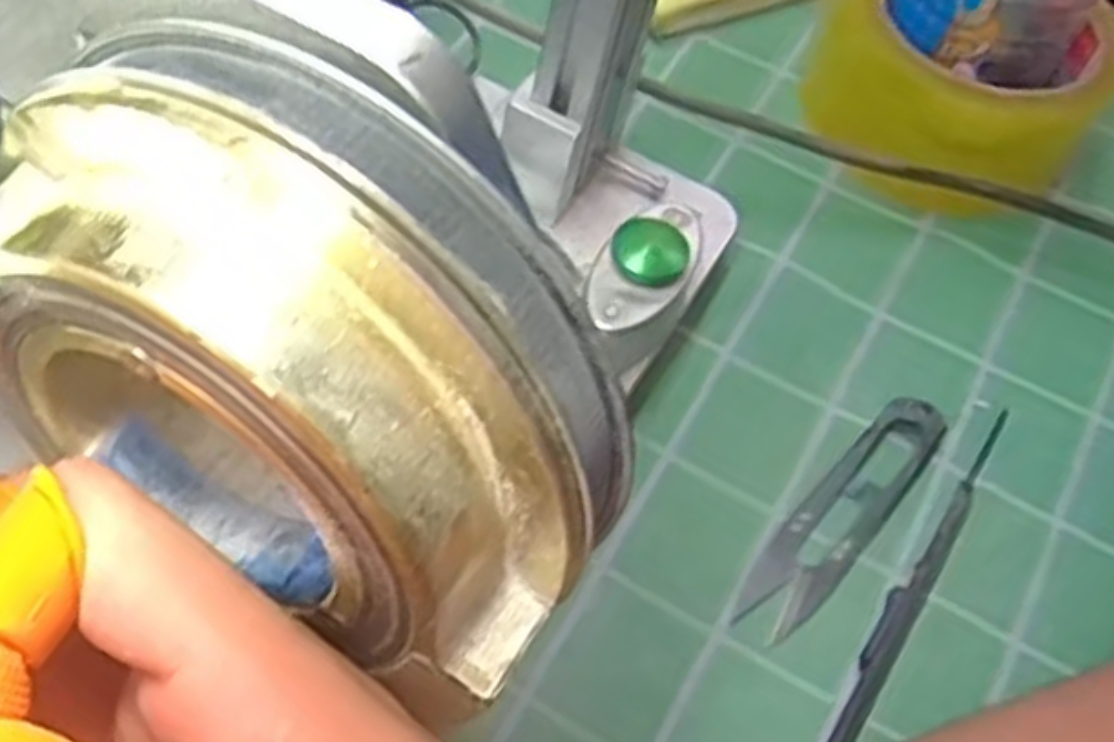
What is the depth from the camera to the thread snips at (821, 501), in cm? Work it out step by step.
Edge pixels: (909, 398), (738, 622)
Physical size across the view ≈ 8.6 cm
Size in pixels = √((909 − 738)² + (622 − 398)²) = 282 px
Focal length ≈ 1200 px
Distance from the camera = focal length × physical size ÷ size in pixels = 1200 × 8.6 ÷ 282 = 36.6 cm
